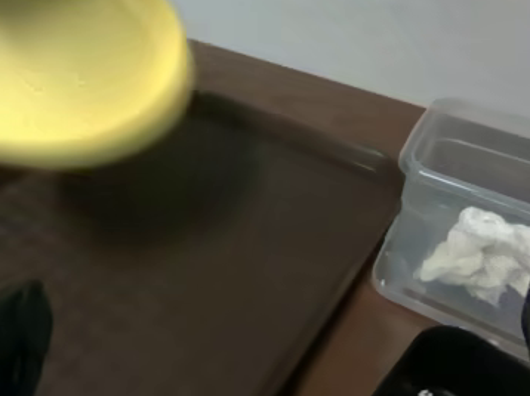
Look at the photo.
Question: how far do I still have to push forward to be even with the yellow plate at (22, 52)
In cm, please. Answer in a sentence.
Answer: The yellow plate at (22, 52) is 22.4 cm ahead.

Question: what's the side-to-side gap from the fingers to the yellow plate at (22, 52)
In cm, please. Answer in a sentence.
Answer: My estimate is 16.2 cm left.

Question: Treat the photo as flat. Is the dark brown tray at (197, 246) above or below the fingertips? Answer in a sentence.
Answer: The dark brown tray at (197, 246) appears above the fingertips in the photo.

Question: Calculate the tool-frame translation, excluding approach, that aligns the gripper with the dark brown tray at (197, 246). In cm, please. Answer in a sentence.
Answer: Move the gripper 6.0 cm left and 14.5 cm down.

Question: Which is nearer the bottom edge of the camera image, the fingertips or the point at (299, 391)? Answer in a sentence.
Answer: The point at (299, 391) is closer to the bottom edge than the fingertips.

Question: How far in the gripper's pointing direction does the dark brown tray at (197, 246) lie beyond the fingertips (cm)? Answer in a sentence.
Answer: That'd be 21.6 cm.

